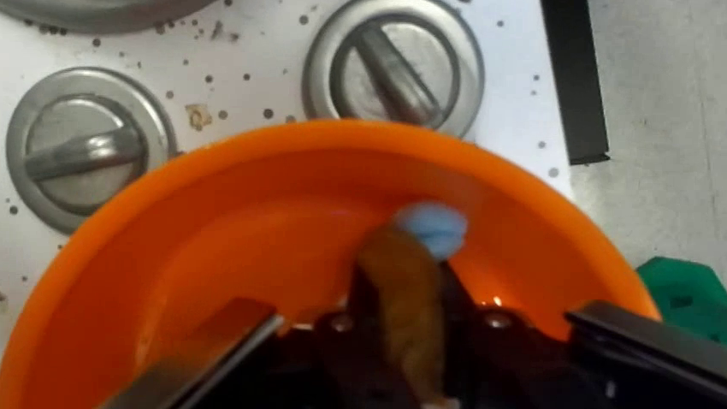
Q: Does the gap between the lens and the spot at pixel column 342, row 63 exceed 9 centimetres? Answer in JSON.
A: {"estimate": true}
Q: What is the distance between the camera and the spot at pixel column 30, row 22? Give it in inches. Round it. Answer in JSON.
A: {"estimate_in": 8}
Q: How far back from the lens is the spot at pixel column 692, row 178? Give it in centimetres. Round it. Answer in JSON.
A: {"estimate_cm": 83}
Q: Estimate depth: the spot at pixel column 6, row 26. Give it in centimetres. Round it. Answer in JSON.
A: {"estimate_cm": 19}
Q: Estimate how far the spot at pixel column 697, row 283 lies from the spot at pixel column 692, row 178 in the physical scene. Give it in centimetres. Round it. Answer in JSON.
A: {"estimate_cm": 13}
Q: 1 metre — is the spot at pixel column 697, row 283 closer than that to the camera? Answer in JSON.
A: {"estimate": true}
